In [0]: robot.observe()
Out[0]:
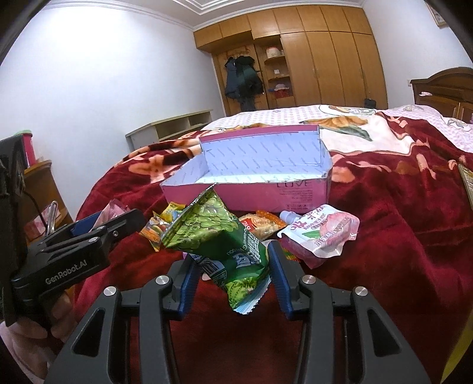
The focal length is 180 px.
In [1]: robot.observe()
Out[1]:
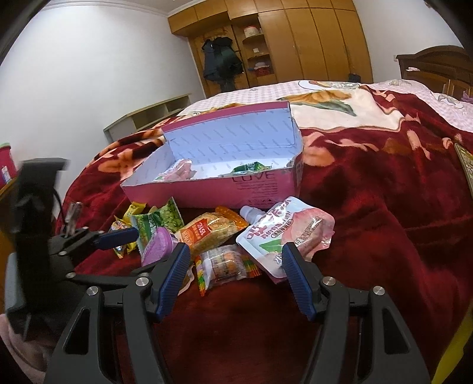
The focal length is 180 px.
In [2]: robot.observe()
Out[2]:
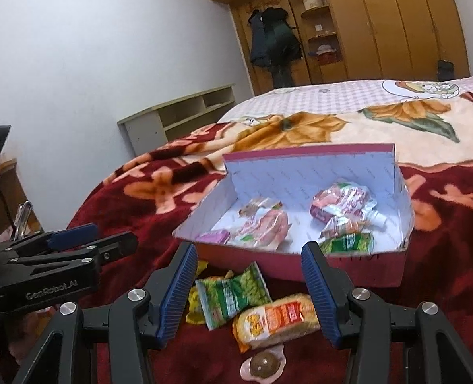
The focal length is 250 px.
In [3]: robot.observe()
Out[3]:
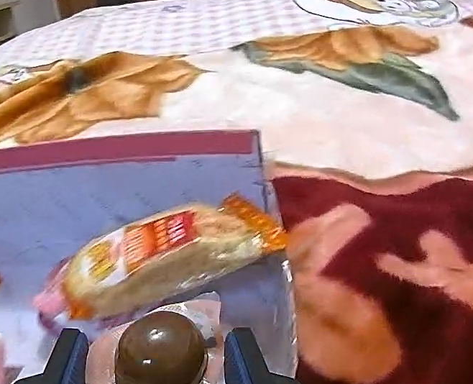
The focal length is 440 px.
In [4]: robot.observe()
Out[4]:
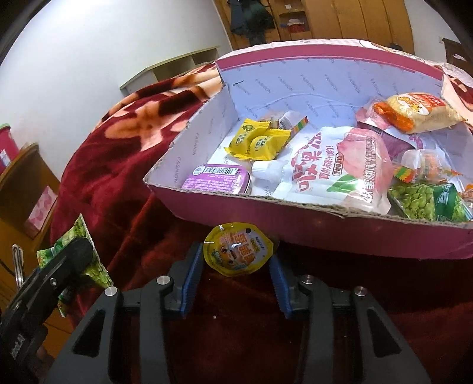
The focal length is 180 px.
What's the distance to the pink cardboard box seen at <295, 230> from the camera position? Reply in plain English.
The camera's distance to the pink cardboard box seen at <295, 230> comes out to 3.4 inches.
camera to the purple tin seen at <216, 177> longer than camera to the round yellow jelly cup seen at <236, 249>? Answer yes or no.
yes
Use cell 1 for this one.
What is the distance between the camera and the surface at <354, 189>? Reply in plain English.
The camera is separated from the surface at <354, 189> by 6.8 inches.
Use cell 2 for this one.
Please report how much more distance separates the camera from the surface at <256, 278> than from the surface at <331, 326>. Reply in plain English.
Along the viewing axis, the surface at <256, 278> lies beyond the surface at <331, 326> by 7.1 inches.
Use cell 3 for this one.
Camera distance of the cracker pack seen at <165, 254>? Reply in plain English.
Relative to the camera, the cracker pack seen at <165, 254> sits at a depth of 7.1 inches.
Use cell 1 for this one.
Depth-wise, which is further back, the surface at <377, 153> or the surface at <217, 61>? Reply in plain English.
Of the surface at <377, 153> and the surface at <217, 61>, the one farther from the camera is the surface at <217, 61>.
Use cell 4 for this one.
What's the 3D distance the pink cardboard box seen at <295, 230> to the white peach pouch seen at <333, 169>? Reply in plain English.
The vector from the pink cardboard box seen at <295, 230> to the white peach pouch seen at <333, 169> has a length of 1.7 inches.
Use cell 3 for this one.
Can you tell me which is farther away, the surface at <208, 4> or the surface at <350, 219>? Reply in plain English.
Between the surface at <208, 4> and the surface at <350, 219>, the object deeper in the scene is the surface at <208, 4>.
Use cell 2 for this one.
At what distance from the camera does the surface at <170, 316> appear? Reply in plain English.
The surface at <170, 316> lies at roughly 3.0 inches from the camera.
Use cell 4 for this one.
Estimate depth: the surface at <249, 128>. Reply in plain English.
The camera is separated from the surface at <249, 128> by 6.5 inches.
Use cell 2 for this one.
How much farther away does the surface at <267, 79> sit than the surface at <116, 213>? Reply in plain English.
The extra depth of the surface at <267, 79> over the surface at <116, 213> is 113.6 inches.
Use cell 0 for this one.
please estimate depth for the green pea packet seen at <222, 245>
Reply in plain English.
In camera coordinates, the green pea packet seen at <222, 245> has a depth of 3.7 inches.
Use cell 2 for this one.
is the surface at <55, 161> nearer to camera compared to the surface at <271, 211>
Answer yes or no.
no
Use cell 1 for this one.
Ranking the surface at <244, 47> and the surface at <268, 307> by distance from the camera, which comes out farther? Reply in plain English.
When the surface at <244, 47> and the surface at <268, 307> are compared by camera distance, the farther is the surface at <244, 47>.
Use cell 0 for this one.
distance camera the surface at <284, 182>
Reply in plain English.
The picture puts the surface at <284, 182> at a depth of 8.6 inches.
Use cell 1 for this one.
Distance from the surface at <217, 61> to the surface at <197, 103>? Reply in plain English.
Measured point to point, the surface at <197, 103> and the surface at <217, 61> are 89.5 inches apart.
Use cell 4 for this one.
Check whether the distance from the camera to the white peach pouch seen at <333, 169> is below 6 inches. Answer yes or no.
yes
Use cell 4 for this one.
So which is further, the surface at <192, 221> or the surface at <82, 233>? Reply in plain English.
As for the surface at <192, 221> and the surface at <82, 233>, the farther away is the surface at <192, 221>.
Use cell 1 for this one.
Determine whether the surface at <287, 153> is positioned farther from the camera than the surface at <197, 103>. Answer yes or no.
no
